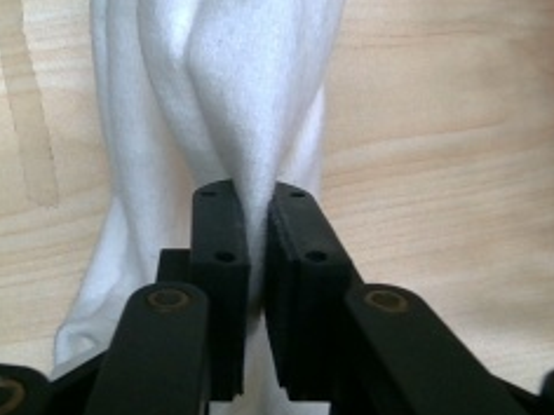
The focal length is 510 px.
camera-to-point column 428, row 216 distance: 16.2 cm
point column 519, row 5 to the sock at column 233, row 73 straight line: 11.0 cm
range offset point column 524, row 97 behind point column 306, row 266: 8.4 cm
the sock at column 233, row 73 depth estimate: 9.9 cm
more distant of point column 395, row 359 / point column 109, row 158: point column 109, row 158
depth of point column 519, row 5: 16.5 cm
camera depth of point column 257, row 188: 10.3 cm
